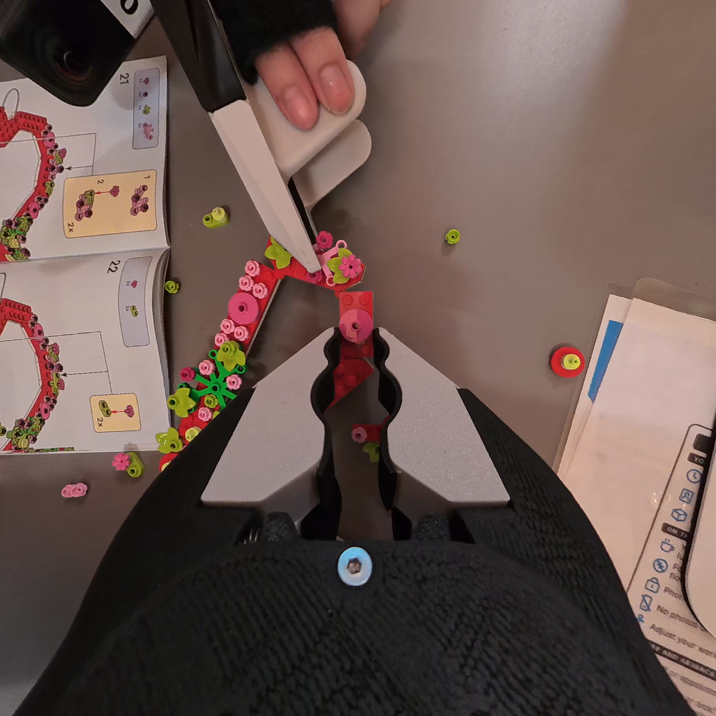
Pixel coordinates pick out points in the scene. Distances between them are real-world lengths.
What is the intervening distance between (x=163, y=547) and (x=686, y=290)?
23.9cm

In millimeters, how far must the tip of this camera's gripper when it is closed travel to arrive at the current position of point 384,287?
37

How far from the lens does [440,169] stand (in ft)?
0.567

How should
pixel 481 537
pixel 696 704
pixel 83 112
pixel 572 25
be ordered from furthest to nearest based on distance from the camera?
pixel 83 112 → pixel 572 25 → pixel 696 704 → pixel 481 537

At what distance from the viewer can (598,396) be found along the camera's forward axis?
157 mm

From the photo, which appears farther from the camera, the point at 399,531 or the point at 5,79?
the point at 5,79

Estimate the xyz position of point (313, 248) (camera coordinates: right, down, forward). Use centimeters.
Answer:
(-2.0, -4.9, 13.4)

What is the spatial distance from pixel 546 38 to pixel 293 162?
0.572 ft

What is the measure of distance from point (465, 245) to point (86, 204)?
23.7cm

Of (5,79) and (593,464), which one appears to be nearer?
(593,464)

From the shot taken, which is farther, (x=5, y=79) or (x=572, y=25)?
(x=5, y=79)

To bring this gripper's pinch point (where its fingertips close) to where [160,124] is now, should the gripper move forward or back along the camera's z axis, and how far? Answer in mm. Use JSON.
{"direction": "forward", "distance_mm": 38}

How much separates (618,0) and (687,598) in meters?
0.317

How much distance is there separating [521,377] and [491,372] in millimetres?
16

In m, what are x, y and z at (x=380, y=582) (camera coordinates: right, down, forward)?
(0.004, 0.036, 0.048)

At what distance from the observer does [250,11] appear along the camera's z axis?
0.326 feet

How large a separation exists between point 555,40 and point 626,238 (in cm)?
12.0

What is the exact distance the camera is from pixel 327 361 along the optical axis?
107 mm

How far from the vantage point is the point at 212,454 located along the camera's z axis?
74mm

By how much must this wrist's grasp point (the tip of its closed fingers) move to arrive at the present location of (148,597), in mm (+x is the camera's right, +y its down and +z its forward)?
(-34, 53, -104)

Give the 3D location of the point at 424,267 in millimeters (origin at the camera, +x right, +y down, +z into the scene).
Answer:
(38, -52, 171)

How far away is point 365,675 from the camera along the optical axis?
3.9cm

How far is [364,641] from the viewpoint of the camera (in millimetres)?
42

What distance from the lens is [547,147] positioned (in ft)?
0.548

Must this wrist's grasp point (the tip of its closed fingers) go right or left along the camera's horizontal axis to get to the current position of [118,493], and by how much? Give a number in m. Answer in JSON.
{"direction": "left", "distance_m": 0.145}

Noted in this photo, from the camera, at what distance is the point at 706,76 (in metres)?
0.160

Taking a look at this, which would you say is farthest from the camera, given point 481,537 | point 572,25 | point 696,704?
point 572,25
